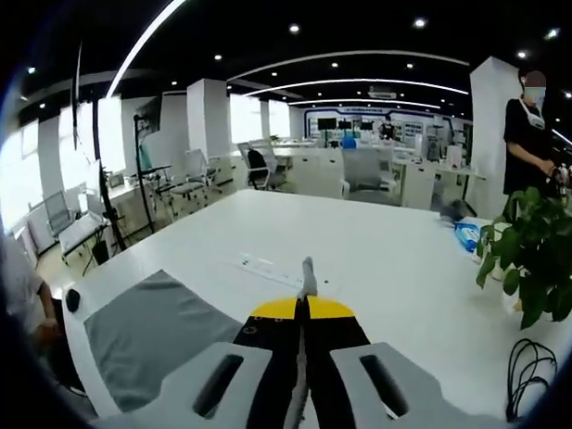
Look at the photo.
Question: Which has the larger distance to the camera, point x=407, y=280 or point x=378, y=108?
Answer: point x=378, y=108

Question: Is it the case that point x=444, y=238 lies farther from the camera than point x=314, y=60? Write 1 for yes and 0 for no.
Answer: 0

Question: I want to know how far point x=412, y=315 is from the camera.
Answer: approx. 30 cm

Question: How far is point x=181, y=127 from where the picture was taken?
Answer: approx. 408 cm

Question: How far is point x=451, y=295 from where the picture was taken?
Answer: approx. 31 cm

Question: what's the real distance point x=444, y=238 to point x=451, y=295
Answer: approx. 29 cm

